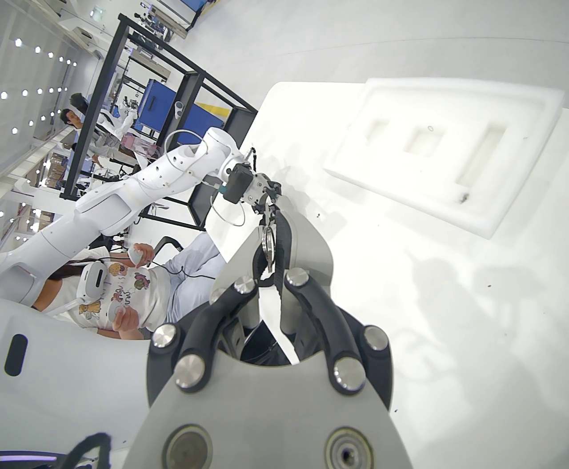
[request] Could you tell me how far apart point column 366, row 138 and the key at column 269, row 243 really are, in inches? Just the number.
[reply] 15.3
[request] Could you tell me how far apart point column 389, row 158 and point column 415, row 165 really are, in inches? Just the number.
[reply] 1.8
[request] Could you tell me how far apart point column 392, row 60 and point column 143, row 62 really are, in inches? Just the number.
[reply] 238.4
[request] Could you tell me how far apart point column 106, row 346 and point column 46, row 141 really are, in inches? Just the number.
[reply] 261.0
